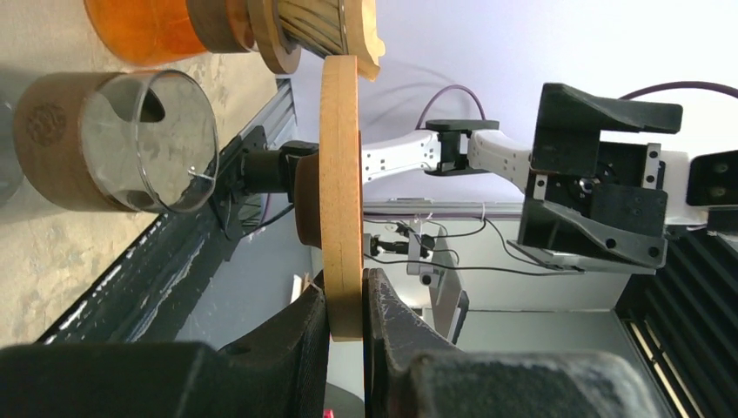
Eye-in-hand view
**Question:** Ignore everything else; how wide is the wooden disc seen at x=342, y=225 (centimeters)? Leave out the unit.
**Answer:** 1.2

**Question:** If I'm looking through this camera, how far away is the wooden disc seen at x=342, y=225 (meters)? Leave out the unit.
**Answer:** 0.109

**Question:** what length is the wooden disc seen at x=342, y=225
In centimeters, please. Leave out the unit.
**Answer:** 9.3

